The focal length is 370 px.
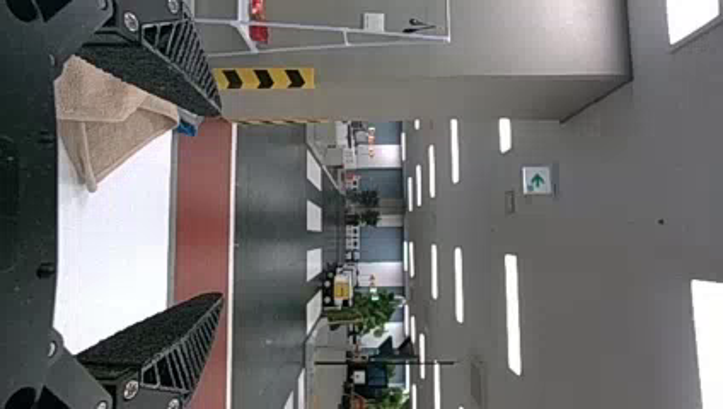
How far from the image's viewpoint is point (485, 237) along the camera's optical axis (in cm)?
507.3

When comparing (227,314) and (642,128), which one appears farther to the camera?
(227,314)

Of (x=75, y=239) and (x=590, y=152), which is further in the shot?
(x=590, y=152)

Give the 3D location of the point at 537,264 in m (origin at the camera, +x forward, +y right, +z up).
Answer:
(3.461, 1.604, -0.584)

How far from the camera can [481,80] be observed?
2244 mm

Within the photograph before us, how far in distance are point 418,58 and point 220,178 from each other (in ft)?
5.652

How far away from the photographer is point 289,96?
2.422 meters

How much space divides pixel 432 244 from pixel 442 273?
1399 mm

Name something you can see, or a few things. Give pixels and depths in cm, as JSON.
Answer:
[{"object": "towel", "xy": [111, 123], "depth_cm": 45.6}]

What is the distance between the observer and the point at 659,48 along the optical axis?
1981 millimetres

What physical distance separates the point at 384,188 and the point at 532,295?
35.125 ft

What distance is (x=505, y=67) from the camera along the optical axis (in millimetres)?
2181

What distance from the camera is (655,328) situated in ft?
6.678

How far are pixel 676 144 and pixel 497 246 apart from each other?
112.41 inches

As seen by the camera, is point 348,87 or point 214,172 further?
point 214,172

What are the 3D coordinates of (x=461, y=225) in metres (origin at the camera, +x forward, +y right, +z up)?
(6.383, 1.622, -0.397)

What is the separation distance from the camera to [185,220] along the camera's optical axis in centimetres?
229.1

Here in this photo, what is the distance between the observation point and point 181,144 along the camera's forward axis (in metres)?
2.254
